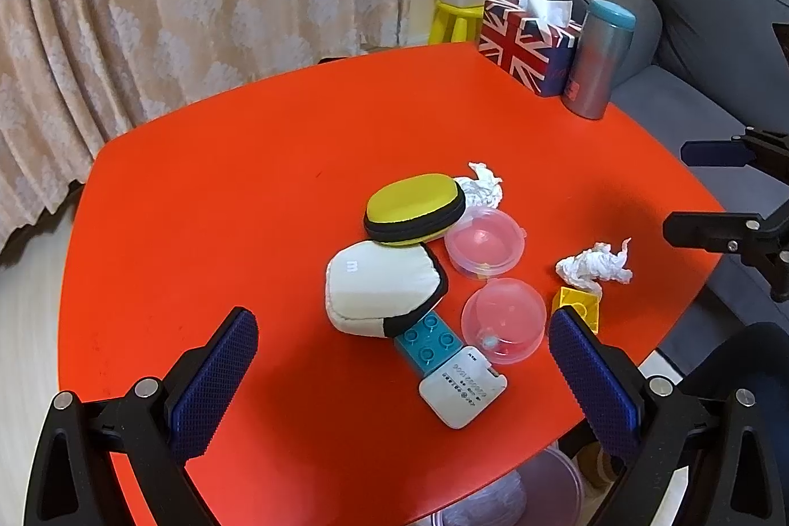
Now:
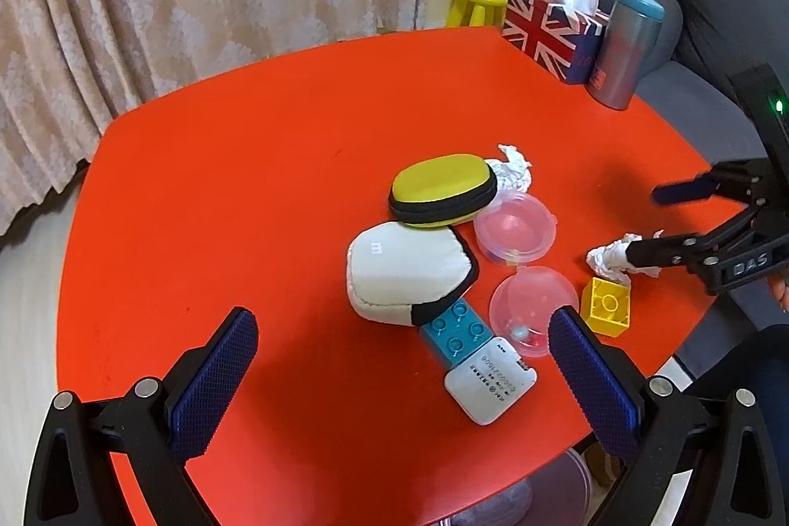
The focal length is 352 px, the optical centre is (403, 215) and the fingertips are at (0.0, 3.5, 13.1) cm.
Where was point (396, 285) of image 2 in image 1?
[370, 300]
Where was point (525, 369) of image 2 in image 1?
[495, 375]
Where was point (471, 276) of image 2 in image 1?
[440, 290]
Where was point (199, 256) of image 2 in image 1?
[192, 272]
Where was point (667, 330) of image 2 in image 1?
[635, 335]
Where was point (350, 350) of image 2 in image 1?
[330, 360]
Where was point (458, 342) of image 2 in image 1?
[429, 351]
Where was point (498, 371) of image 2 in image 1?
[469, 378]
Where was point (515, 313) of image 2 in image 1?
[485, 323]
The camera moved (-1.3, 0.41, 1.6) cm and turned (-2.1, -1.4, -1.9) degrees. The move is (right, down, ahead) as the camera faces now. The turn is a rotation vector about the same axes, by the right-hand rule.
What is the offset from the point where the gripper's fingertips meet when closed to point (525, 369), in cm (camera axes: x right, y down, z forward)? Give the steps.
In image 1: (495, 375)
Lens distortion: too large to triangulate
Estimated depth ~ 18.8 cm
Right of the camera ~ 7.4 cm
Down from the camera ~ 9.3 cm
From the fingertips = (right, down, depth) - fingertips = (7.4, 9.3, 18.8) - (0.0, 3.5, 13.1) = (7.4, 5.8, 5.7) cm
Would the fingertips close on that exact spot? no
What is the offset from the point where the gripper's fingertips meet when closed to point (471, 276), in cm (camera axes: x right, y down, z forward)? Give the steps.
In image 1: (440, 290)
Lens distortion: small
With the camera's turn undone = (440, 290) rotated by (2.1, 1.4, 1.9) degrees = (446, 278)
Parallax in x = 446 - 471 = -25 px
Pixels from centre = 446 - 403 = 43 px
Depth = (focal length * move right - pixels from centre * move ahead) / parallax = (352 * (-1.3) - 43 * 1.6) / (-25) = (-457.6 - 68.8) / (-25) = -526.4 / (-25) = 21.1 cm
Right of the camera ~ 4.2 cm
Down from the camera ~ 3.8 cm
From the fingertips = (right, down, depth) - fingertips = (4.2, 3.8, 21.1) - (0.0, 3.5, 13.1) = (4.2, 0.3, 8.0) cm
Would the fingertips close on that exact spot? no
